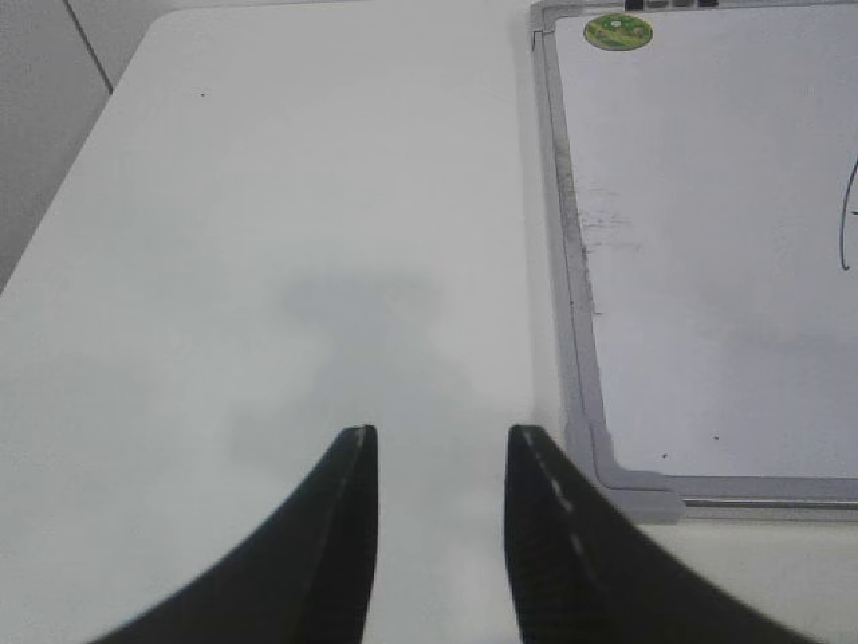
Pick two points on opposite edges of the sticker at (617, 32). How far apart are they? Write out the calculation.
True size: about 5.5 cm
Endpoints: (583, 32), (652, 32)
Size in the image = 652 - 583 = 69 px
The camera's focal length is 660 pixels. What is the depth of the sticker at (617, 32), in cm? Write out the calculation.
Distance from the camera = focal length * true size / size in the image = 660 * 5.5 / 69 = 52.6 cm
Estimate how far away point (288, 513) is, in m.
0.086
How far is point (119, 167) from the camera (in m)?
0.506
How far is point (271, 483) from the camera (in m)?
0.336
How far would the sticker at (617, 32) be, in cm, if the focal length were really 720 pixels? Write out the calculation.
Distance from the camera = focal length * true size / size in the image = 720 * 5.5 / 69 = 57.4 cm
